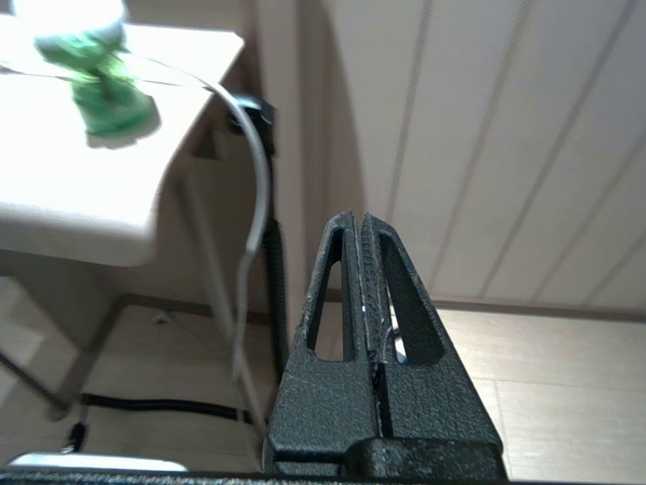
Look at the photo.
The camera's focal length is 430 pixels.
lens-to-spot at pixel (498, 367) distance ... 0.941 metres
closest between the spot at pixel (507, 60) and the spot at pixel (72, 30) ... the spot at pixel (72, 30)
more distant of the spot at pixel (414, 153) / the spot at pixel (171, 64) ... the spot at pixel (414, 153)
3D dist the spot at pixel (492, 91) to the spot at pixel (498, 367) ... 0.624 metres
estimated depth of the spot at pixel (492, 91) ... 0.558 metres
distance between the spot at pixel (171, 64) and the spot at pixel (414, 153) ... 0.394 metres
